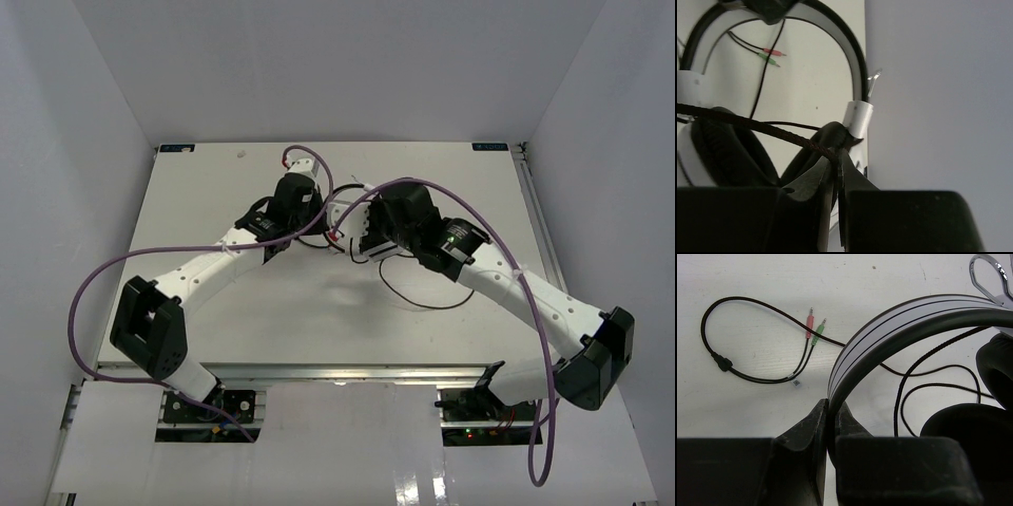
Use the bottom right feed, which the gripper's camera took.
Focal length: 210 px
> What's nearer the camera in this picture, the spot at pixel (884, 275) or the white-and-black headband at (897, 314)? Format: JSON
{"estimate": "white-and-black headband at (897, 314)"}
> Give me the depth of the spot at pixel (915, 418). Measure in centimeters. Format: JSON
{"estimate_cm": 38}
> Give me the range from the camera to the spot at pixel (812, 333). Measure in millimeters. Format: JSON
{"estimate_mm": 314}
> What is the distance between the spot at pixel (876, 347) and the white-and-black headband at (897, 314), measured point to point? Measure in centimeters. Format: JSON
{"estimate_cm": 3}
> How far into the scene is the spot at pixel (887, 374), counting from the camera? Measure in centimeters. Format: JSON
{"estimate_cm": 36}
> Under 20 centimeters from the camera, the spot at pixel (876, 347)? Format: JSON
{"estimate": true}
